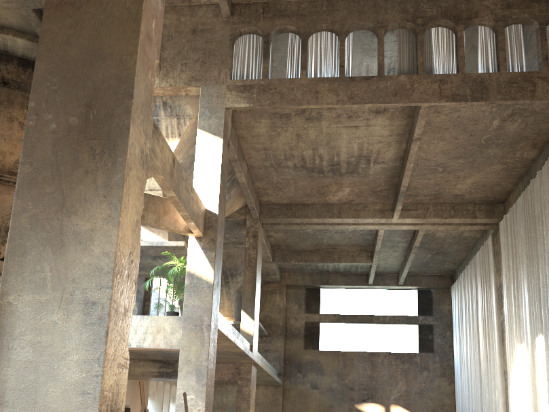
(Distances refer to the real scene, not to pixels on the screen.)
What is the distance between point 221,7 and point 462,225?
36.3 ft

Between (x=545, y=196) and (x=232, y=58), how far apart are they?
28.3 feet

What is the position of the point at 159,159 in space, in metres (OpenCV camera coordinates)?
(-1.85, -0.74, 9.78)

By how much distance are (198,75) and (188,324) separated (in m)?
5.83

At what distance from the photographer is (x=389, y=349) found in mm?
54651

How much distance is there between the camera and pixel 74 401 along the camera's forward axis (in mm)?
5002

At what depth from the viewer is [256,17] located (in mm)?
14685

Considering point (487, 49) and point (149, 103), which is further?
point (487, 49)

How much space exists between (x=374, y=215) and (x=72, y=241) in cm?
1563

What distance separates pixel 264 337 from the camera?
28233mm

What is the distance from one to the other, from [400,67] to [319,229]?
8357 millimetres

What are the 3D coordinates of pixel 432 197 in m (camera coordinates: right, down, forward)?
(5.17, -0.25, 19.77)

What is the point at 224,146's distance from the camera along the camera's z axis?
13781mm

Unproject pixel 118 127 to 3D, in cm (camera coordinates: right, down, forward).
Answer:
(-153, -75, 595)

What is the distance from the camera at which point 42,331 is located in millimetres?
5268

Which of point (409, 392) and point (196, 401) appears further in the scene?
point (409, 392)

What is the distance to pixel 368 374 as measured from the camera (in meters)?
27.4

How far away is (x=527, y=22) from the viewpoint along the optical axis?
14.1 m

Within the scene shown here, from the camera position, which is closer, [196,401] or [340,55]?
[196,401]

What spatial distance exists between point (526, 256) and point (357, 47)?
8.33 meters

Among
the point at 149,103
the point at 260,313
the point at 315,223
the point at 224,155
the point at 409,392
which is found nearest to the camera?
the point at 149,103

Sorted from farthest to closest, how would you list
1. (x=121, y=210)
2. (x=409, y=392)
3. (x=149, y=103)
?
(x=409, y=392)
(x=149, y=103)
(x=121, y=210)

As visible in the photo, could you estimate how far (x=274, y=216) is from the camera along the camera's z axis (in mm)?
20652
